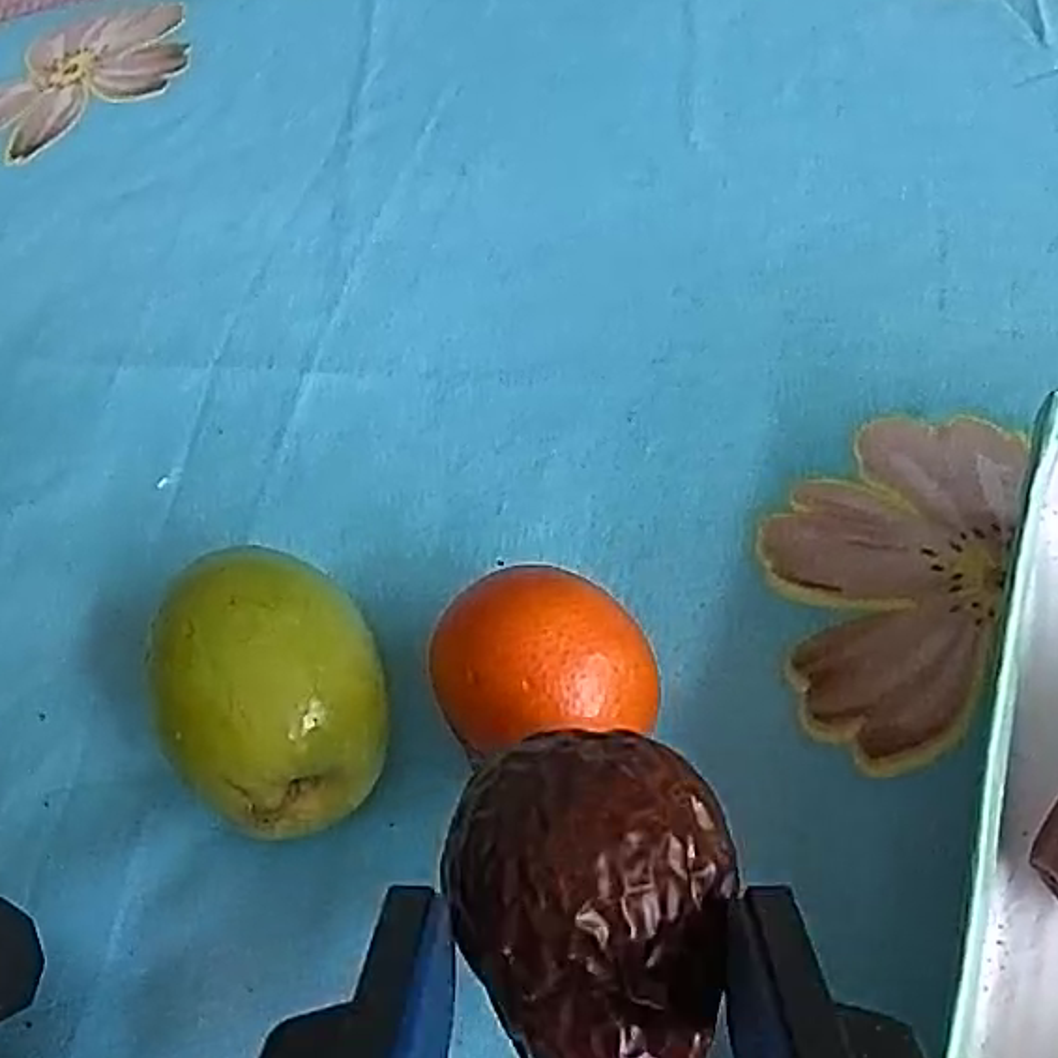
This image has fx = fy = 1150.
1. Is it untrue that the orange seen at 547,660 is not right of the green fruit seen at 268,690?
Yes.
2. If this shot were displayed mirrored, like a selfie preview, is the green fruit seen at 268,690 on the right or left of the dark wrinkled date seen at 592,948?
Right.
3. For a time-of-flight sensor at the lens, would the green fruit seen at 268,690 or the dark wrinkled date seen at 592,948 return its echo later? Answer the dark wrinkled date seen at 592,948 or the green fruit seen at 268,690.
The green fruit.
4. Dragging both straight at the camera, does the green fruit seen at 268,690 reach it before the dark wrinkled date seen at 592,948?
No.
